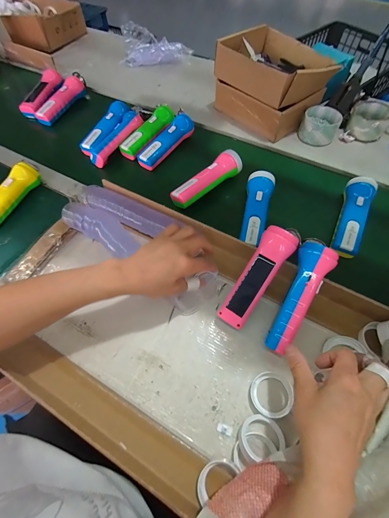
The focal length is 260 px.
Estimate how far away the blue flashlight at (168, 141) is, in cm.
59.0
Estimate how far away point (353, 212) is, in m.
0.46
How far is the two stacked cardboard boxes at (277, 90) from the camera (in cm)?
62.8
